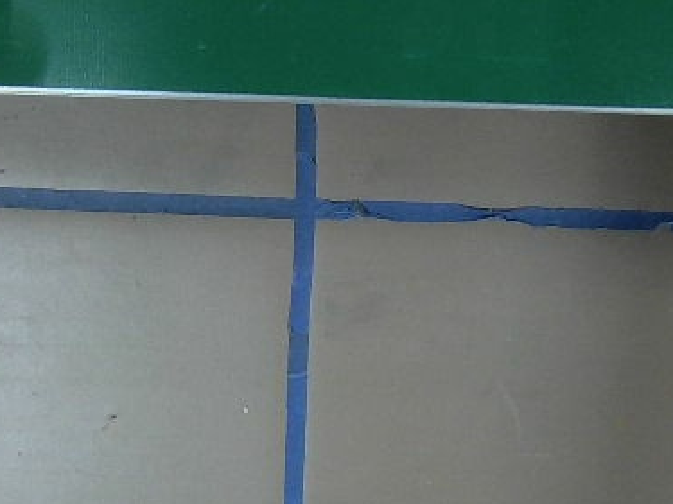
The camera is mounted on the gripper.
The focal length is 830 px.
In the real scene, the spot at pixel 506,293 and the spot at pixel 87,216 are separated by 21.2 cm, point to point.
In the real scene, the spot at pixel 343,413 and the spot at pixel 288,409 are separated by 2.9 cm, point to point.
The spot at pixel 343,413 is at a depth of 42.6 cm.
